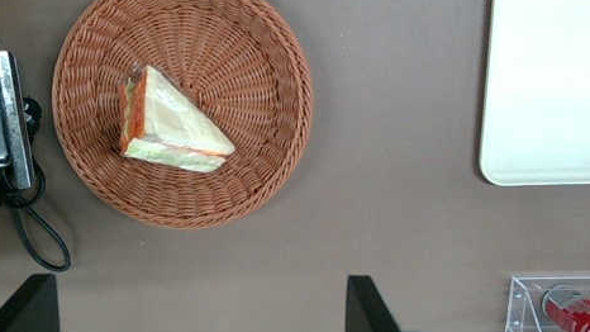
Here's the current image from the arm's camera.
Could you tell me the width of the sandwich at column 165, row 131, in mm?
128 mm
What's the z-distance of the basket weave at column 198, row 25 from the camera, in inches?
22.4 in
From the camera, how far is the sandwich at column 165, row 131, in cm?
49.6 cm
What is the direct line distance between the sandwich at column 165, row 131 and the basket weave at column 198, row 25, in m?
0.144 m
